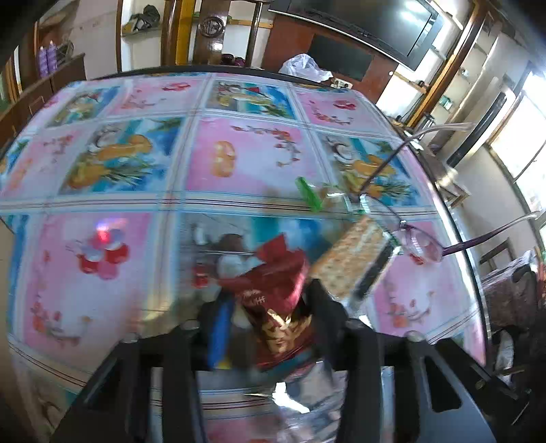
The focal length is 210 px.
For this image, determine the depth of the dark red snack packet seen at x=276, y=307. Roughly is fine. Write numbers in words.
Answer: ten centimetres
I'm checking: the small green wrapper seen at x=309, y=194 further than 30 centimetres from the camera? Yes or no?
Answer: no
Find the depth of point x=203, y=138. Roughly is fine. Write numbers in words.
Answer: twenty centimetres
Between point x=128, y=83 and point x=432, y=334, which is further from where the shot was taken?
Answer: point x=128, y=83
Which is nearer in depth, point x=440, y=136 or point x=250, y=274?
Answer: point x=250, y=274
Which of point x=383, y=138 and point x=435, y=233 is at the front, depth-wise?
Answer: point x=435, y=233
Using depth, how far is the dark red snack packet seen at x=276, y=307 from point x=440, y=136? Roughly is fine. Write numbers in words.
Answer: two hundred seventy-one centimetres
